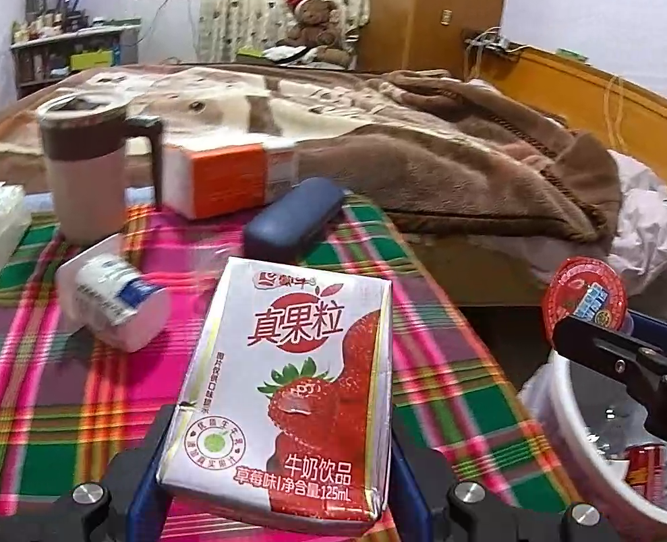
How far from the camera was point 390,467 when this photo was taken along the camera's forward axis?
9.0 cm

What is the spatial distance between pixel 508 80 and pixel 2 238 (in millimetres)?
2092

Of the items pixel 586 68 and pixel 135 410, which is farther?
pixel 586 68

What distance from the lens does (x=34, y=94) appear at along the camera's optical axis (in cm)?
99.5

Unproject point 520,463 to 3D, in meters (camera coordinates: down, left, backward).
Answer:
(0.121, -0.126, -0.231)

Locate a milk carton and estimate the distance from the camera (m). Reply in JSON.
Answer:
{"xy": [285, 391], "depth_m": 0.096}

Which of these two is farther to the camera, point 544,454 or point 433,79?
point 433,79

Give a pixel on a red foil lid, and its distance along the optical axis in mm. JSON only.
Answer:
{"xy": [586, 298], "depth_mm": 167}

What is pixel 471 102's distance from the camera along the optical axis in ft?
4.23

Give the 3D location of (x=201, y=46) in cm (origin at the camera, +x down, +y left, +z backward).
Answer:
(-146.0, 78.9, -228.9)

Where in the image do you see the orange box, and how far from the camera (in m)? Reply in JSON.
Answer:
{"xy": [226, 175], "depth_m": 0.393}

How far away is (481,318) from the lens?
1.18m

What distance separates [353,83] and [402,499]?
6.025 feet

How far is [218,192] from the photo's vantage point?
0.39m

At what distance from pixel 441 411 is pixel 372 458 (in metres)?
0.19

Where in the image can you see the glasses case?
(295,220)

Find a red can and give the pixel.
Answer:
[645,463]

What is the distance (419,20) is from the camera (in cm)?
181.8

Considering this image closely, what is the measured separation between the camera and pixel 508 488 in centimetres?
21.4

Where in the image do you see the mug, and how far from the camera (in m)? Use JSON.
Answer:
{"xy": [86, 168], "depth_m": 0.306}

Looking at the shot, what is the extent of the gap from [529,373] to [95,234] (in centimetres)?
106.7

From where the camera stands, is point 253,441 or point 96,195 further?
point 96,195

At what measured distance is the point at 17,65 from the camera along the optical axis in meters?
1.67
